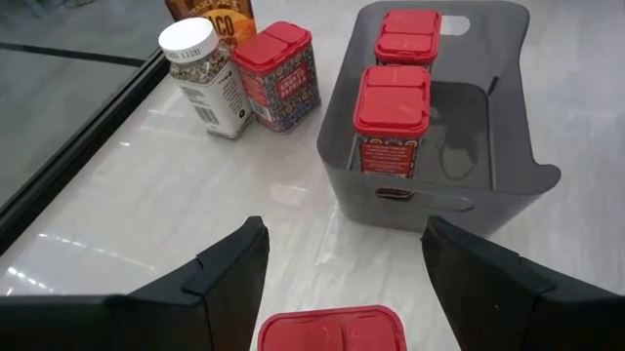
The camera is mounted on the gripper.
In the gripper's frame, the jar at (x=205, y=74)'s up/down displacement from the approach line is 48mm up.
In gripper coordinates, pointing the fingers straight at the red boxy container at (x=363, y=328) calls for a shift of 11mm right and 52mm down.
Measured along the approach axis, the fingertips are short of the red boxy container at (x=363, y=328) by 11mm.
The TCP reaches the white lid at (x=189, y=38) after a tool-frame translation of 120mm left, 78mm up and 201mm forward.
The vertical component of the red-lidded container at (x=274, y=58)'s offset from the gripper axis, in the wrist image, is 61mm up.
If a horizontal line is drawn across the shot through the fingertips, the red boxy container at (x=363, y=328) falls below it.
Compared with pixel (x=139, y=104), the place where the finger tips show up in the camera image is lower.
